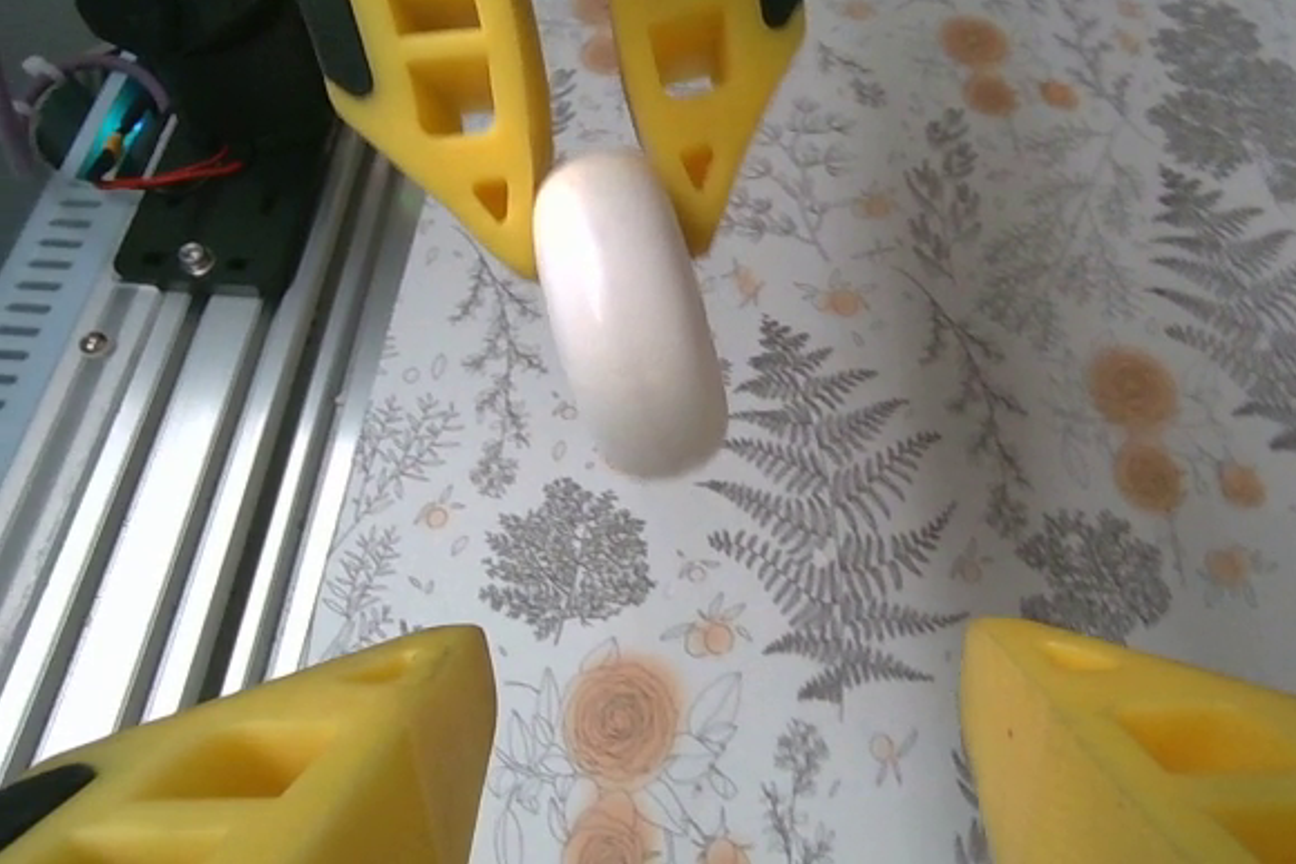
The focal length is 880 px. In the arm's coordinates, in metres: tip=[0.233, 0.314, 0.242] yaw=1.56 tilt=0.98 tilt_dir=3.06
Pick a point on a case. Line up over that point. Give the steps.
Case: at (631, 311)
Going straight down, the gripper lands at: (650, 791)
Gap right in the image: about -0.011 m
Gap up in the image: about 0.041 m
Image right, in the arm's axes = (cos(yaw), sin(yaw)) = (cos(1.56), sin(1.56)) = (0.011, 1.000)
Image up, in the arm's axes = (-sin(yaw), cos(yaw)) = (-1.000, 0.011)
Move = gap right * image right + gap up * image up = -0.011 * (0.011, 1.000) + 0.041 * (-1.000, 0.011) = (-0.041, -0.011) m
New position = tip + move = (0.233, 0.314) + (-0.041, -0.011) = (0.192, 0.303) m
Length of the move = sqrt((-0.041)^2 + (-0.011)^2) = 0.042 m
Lined up already (within 0.02 m)? 0.042 >= 0.02, so no
